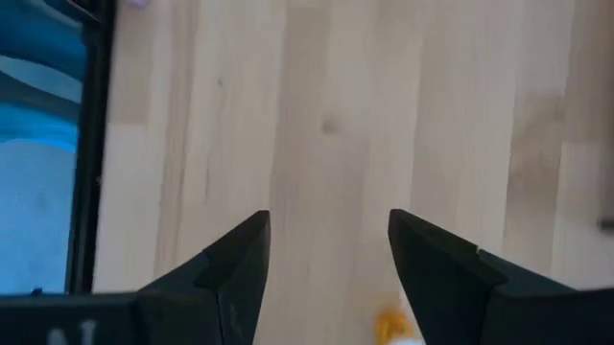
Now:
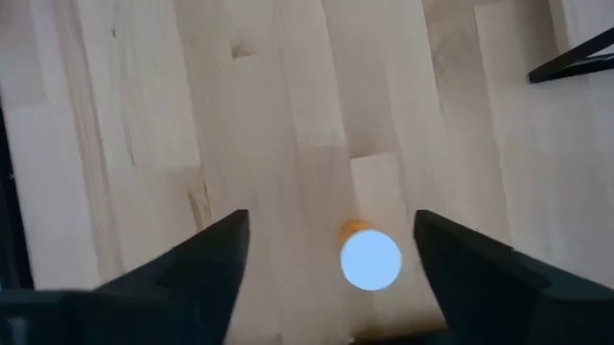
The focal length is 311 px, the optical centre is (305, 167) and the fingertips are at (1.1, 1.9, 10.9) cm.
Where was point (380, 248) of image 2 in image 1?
out of view
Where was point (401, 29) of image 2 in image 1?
[486, 145]
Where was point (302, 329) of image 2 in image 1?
out of view
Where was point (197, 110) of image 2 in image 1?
[275, 171]
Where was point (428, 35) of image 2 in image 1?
[510, 160]
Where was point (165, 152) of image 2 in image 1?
[237, 201]
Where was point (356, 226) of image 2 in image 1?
[394, 322]
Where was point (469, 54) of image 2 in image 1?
[546, 185]
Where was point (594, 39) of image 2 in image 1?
out of view
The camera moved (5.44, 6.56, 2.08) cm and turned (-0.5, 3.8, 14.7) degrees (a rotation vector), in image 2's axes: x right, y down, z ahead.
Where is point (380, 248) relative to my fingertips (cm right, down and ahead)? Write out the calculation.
In image 1: out of view, so can't triangulate
Depth by eye: about 22.6 cm
Right of the camera = (x - centre x) * depth / focal length = (380 - 305) * 22.6 / 311 = 5.5 cm
Down from the camera = (y - centre y) * depth / focal length = (248 - 167) * 22.6 / 311 = 5.9 cm
From the fingertips = (right, down, depth) - fingertips = (5.5, 5.9, 22.6) - (1.1, 1.9, 10.9) = (4.4, 4.0, 11.7) cm
Between the fingers? no
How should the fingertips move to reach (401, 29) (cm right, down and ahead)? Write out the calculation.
In image 1: (486, 145)
Lens distortion: small
Without the rotation = (486, 145) rotated by (0.5, -3.8, -14.7) degrees = (448, 102)
Disparity in y = 102 - 29 = 73 px
Pixels from centre = 102 - 167 = -65 px
Depth = (focal length * move down - pixels from centre * move ahead) / disparity = (311 * 6.56 - (-65) * 2.08) / 73 = (2040.16 - (-135.2)) / 73 = 2175.36 / 73 = 29.8 cm
Right of the camera: about 9.3 cm
Down from the camera: about -13.5 cm
From the fingertips = (right, down, depth) - fingertips = (9.3, -13.5, 29.8) - (1.1, 1.9, 10.9) = (8.2, -15.4, 18.9) cm
Between the fingers? no
